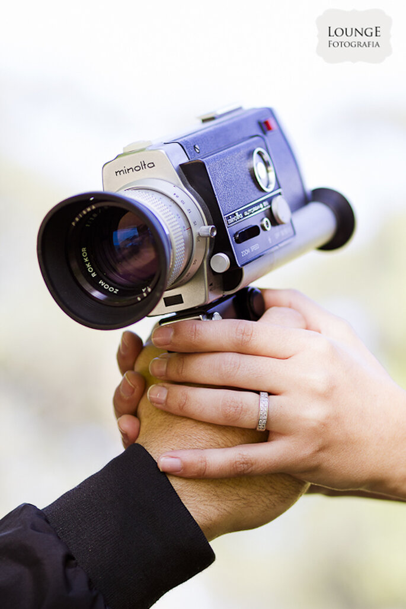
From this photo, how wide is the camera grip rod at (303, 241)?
About 23 millimeters.
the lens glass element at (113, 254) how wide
About 48 millimeters.
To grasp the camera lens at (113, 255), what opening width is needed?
About 62 millimeters.
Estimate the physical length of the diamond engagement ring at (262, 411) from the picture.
About 18 millimeters.
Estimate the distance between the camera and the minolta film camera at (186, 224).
About 414 millimeters.
